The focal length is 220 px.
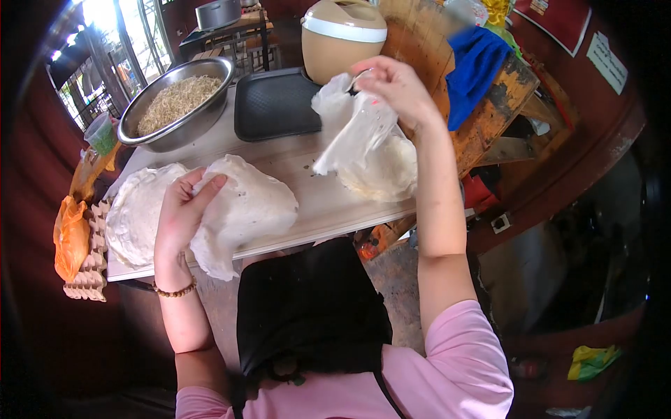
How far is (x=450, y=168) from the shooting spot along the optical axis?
10.15 inches

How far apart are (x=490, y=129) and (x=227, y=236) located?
46.4cm

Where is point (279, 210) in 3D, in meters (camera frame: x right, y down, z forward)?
(-0.082, 0.001, 0.332)

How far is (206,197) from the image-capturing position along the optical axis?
8.77 inches

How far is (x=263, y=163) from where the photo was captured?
0.465 m

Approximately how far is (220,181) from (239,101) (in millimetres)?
448

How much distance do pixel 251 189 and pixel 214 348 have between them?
0.289 m

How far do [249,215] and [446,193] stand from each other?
280mm

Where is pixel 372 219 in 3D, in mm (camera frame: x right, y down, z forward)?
(83, 20, 424)

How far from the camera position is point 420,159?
0.283 metres

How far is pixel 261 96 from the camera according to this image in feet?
1.836

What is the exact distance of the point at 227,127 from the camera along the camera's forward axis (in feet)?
1.585

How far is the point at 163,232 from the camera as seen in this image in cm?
18.9

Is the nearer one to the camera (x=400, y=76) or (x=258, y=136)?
(x=400, y=76)

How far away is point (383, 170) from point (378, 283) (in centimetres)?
79.7

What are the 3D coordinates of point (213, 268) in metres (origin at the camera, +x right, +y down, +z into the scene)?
(-0.154, 0.078, 0.244)

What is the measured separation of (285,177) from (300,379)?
38.1 cm

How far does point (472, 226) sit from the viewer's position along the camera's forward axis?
3.470ft

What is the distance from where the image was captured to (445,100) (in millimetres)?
361
